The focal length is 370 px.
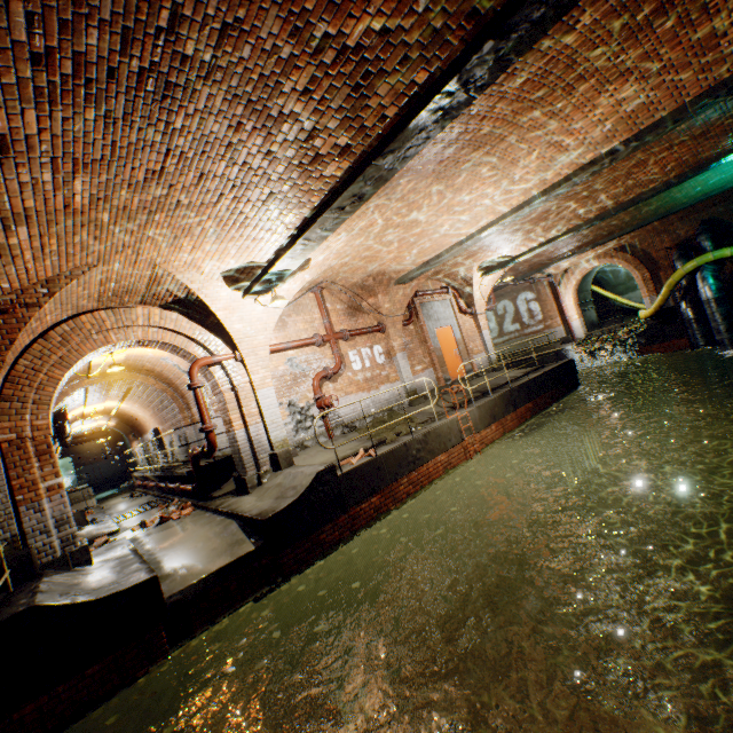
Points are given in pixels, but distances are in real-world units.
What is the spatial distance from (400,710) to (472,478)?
5157 millimetres

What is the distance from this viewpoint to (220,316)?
27.0 ft

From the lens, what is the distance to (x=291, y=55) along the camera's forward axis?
3.39m

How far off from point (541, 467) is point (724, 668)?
19.6 feet

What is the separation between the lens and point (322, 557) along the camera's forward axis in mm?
6797

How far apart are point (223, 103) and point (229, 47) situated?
23.5 inches

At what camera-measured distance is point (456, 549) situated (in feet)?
29.7

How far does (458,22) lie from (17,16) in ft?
11.1

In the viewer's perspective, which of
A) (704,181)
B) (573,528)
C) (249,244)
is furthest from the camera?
(704,181)

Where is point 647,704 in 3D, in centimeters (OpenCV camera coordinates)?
(499, 601, 650)

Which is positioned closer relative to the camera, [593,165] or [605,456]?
[593,165]

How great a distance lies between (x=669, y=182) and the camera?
10.1 metres

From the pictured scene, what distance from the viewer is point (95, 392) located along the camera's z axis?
14.6 meters

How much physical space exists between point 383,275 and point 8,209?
8239mm

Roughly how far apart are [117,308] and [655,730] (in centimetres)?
1247

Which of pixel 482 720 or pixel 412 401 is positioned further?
pixel 412 401

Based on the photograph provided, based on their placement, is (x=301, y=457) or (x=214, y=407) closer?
(x=301, y=457)

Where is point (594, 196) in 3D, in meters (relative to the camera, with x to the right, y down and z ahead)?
(6.45, -4.80, 10.34)

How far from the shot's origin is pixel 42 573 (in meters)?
5.91

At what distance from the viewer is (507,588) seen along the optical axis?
942 cm

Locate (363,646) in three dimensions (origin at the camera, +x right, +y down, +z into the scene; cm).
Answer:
(-5, 535, 701)

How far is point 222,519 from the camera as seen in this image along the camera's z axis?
305 inches

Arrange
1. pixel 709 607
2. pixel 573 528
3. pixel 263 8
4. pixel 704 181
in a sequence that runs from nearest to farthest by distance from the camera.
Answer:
pixel 263 8 → pixel 709 607 → pixel 573 528 → pixel 704 181
